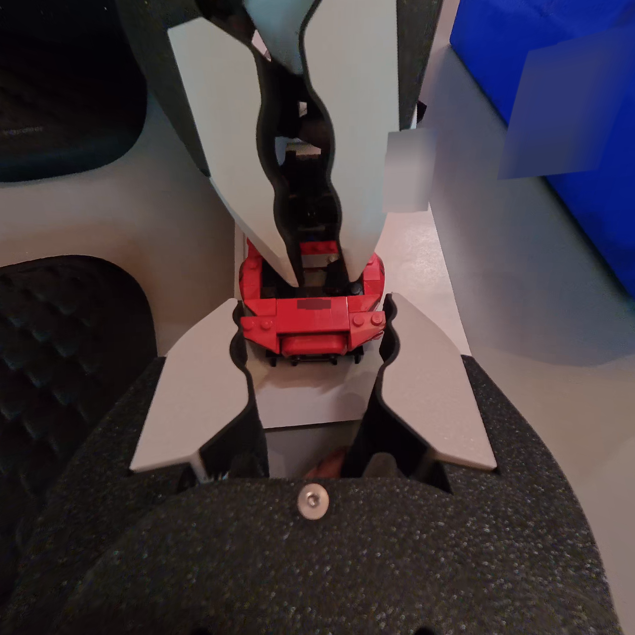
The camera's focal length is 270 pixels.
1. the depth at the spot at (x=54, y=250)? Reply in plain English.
In camera coordinates, the spot at (x=54, y=250) has a depth of 16.7 centimetres.
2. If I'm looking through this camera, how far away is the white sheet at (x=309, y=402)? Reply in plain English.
The distance between the lens and the white sheet at (x=309, y=402) is 13.8 centimetres.
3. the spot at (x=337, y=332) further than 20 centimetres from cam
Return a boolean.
false
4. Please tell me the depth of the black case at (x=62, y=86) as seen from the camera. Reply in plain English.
The camera's distance to the black case at (x=62, y=86) comes out to 18.5 centimetres.
